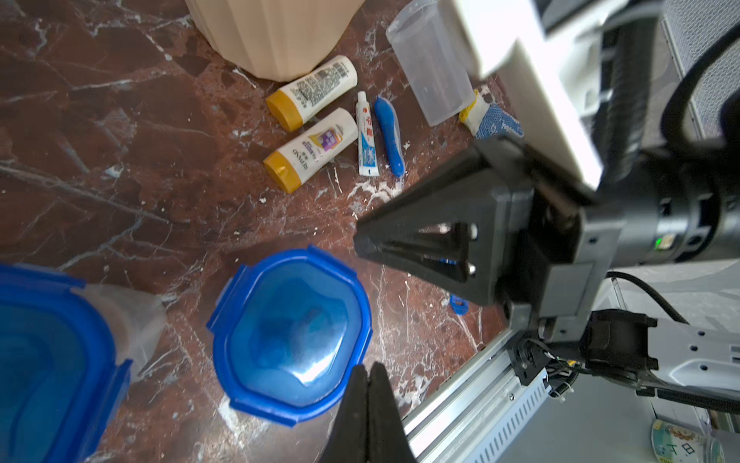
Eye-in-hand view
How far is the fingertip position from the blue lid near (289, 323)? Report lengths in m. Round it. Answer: 0.06 m.
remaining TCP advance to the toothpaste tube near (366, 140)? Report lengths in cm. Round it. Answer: 29 cm.
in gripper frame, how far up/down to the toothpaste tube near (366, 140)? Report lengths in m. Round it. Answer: 0.03 m up.
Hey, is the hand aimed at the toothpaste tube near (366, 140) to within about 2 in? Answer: Yes.
